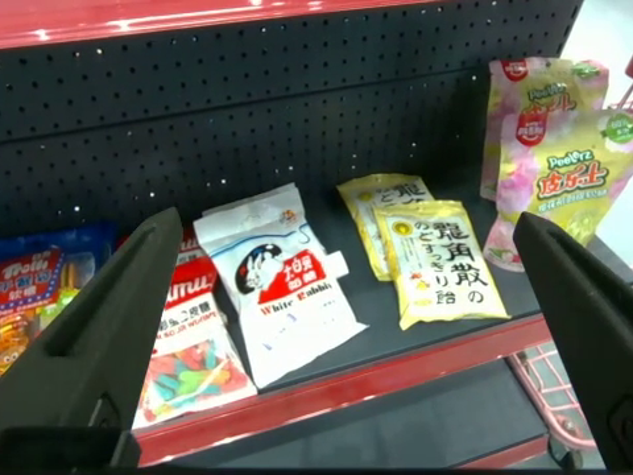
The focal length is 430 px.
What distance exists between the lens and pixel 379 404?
83.3 centimetres

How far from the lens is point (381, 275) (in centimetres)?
54.9

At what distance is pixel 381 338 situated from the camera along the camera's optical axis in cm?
49.6

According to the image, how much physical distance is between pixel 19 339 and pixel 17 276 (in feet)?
0.29

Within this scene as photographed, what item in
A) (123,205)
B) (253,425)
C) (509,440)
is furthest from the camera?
(509,440)

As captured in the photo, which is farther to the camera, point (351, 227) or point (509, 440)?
point (509, 440)

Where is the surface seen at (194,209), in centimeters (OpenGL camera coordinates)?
(-17.3, 3.9, -61.4)

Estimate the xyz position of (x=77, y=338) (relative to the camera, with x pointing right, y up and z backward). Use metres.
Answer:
(-0.046, -0.019, -0.082)

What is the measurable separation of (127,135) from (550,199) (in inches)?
19.88

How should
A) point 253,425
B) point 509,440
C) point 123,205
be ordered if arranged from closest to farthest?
point 253,425, point 123,205, point 509,440

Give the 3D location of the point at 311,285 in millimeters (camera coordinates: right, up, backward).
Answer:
(-6, -56, -500)

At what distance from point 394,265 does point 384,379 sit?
0.14 m

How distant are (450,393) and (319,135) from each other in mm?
577

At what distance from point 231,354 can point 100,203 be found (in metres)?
0.28

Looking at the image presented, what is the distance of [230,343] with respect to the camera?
18.27 inches

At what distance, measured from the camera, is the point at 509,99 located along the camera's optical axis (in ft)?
1.91

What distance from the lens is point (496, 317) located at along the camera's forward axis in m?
0.51

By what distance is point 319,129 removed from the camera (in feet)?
1.94

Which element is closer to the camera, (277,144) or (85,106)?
(85,106)

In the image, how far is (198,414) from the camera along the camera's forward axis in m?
0.44

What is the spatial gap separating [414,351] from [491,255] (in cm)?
17.8

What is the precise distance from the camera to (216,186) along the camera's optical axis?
602 mm

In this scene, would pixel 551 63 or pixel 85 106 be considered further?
pixel 551 63
